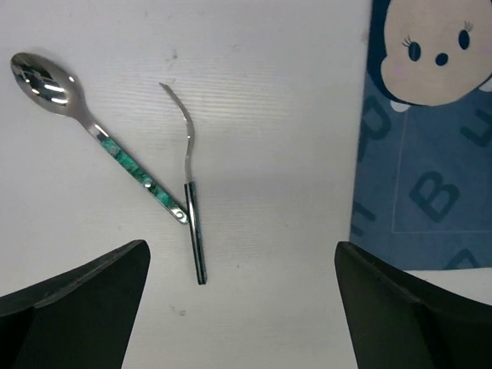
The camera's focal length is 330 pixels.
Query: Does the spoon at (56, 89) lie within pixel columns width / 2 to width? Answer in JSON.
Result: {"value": "no"}
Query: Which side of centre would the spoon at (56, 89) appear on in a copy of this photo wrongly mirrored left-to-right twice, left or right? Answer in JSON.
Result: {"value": "left"}
